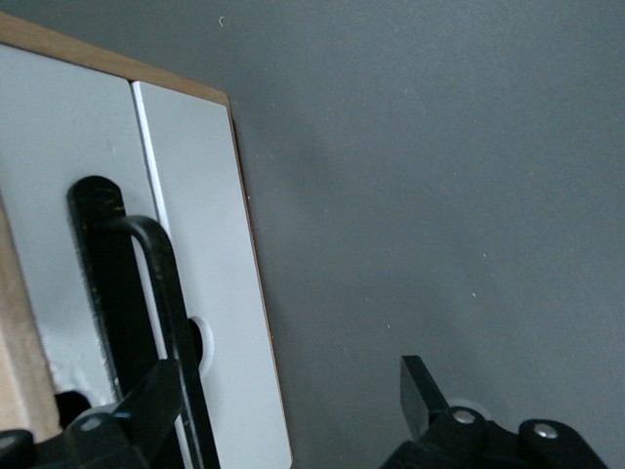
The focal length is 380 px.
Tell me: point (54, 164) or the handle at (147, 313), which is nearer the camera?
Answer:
Point (54, 164)
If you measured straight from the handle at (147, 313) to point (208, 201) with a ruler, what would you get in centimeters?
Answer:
10 cm
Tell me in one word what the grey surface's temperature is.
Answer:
Unknown
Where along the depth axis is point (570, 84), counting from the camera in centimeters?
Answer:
25 cm
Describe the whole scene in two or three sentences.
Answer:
A white-fronted wooden piece with a black handle stands on the left against a plain grey surface dotted with small light specks. Black gripper parts with metal screws show along the bottom edge of the view.
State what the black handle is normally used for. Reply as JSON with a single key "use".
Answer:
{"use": "gripping to pull something open or closed"}
